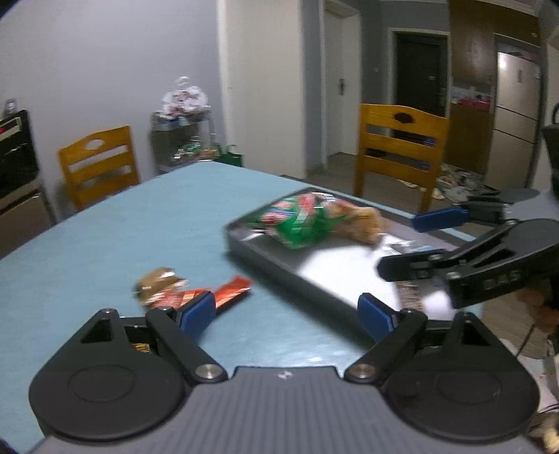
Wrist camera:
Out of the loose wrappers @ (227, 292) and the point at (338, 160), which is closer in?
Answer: loose wrappers @ (227, 292)
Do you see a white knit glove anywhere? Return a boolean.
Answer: False
